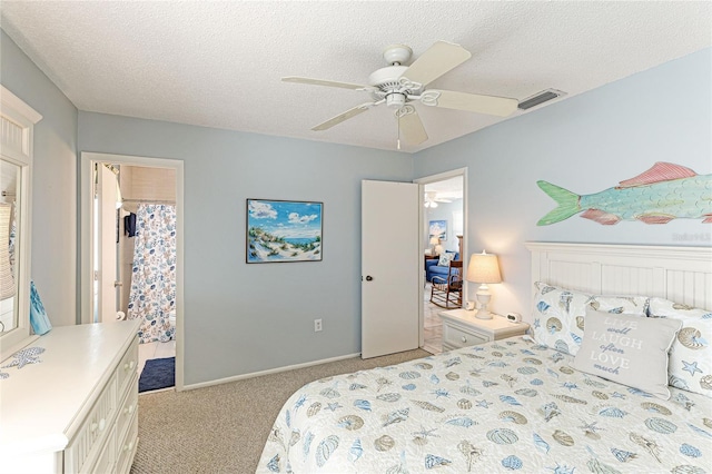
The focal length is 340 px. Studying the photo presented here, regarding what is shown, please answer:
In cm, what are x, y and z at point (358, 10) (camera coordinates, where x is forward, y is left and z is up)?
(150, -1, 100)

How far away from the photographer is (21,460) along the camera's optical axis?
0.95 metres

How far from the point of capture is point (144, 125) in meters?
2.91

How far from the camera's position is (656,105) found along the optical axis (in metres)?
2.04

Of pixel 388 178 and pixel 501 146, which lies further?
pixel 388 178

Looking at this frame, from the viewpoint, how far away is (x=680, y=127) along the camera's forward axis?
195 centimetres

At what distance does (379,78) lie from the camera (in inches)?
63.4

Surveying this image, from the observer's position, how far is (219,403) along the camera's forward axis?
282cm

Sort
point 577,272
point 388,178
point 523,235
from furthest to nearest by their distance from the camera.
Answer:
point 388,178
point 523,235
point 577,272

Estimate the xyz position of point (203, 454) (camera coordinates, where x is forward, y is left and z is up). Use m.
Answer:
(2.19, 0.98, -1.40)

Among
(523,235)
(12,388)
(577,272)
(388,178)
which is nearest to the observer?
(12,388)

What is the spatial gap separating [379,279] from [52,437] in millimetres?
3108

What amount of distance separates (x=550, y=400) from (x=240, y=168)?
2.97 meters

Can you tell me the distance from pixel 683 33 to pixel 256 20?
2.10m

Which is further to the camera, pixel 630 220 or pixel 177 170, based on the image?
pixel 177 170

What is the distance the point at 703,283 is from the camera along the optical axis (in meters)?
1.80

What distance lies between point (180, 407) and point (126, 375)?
1173mm

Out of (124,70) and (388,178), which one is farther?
(388,178)

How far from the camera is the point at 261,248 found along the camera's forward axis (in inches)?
132

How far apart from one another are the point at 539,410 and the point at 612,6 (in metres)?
1.79

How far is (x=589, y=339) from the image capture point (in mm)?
1885

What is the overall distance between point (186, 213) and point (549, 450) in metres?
3.03

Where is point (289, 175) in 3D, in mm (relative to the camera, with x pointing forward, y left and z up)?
(3492, 678, 633)
